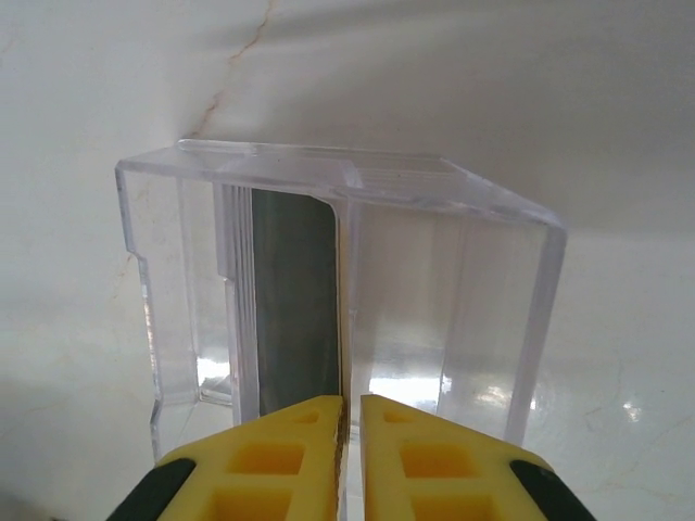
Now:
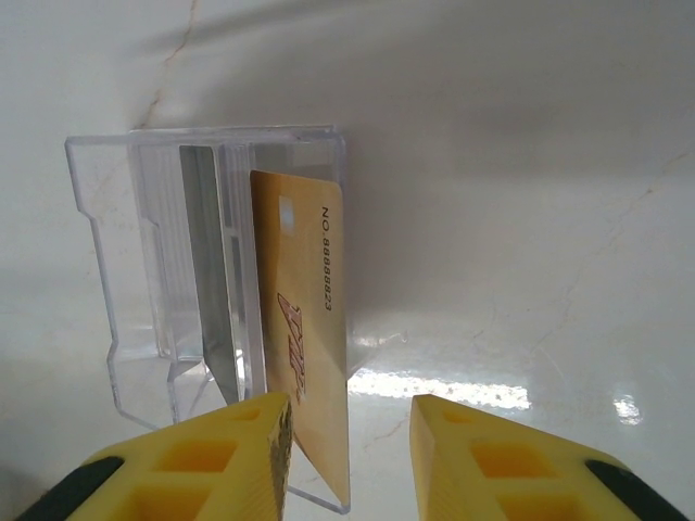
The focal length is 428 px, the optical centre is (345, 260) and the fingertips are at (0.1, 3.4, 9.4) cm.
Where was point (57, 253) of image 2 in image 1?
[78, 272]
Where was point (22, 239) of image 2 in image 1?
[36, 252]
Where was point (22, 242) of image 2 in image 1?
[36, 255]
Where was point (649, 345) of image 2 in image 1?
out of view
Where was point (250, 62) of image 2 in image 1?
[340, 69]
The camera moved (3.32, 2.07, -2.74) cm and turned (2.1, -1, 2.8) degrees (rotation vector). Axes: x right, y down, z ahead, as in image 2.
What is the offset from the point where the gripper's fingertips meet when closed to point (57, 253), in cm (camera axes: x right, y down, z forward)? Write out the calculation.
Match in image 1: (78, 272)
Lens distortion: small
Without the rotation = (78, 272) rotated by (-2.1, 1, -2.8) degrees = (89, 300)
Parallax in y = 300 - 253 = 47 px
Pixels from centre = 300 - 260 = 40 px
Depth = (focal length · move down - pixels from centre · move ahead) / parallax = (428 · 2.07 - 40 · (-2.74)) / 47 = (885.96 - (-109.6)) / 47 = 995.56 / 47 = 21.2 cm
Right of the camera ≈ -14.5 cm
Down from the camera ≈ -0.4 cm
From the fingertips = (right, down, depth) - fingertips = (-14.5, -0.4, 21.2) - (0.1, 3.4, 9.4) = (-14.6, -3.8, 11.8) cm
Between the fingers? no
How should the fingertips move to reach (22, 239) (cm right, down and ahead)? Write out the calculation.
Match in image 1: (36, 252)
Lens distortion: small
Without the rotation = (36, 252) rotated by (-2.1, 1, -2.8) degrees = (47, 282)
Parallax in y = 282 - 239 = 43 px
Pixels from centre = 282 - 260 = 22 px
Depth = (focal length · move down - pixels from centre · move ahead) / parallax = (428 · 2.07 - 22 · (-2.74)) / 43 = (885.96 - (-60.28)) / 43 = 946.24 / 43 = 22.0 cm
Right of the camera ≈ -16.8 cm
Down from the camera ≈ -1.1 cm
From the fingertips = (right, down, depth) - fingertips = (-16.8, -1.1, 22.0) - (0.1, 3.4, 9.4) = (-16.9, -4.5, 12.6) cm
Between the fingers? no
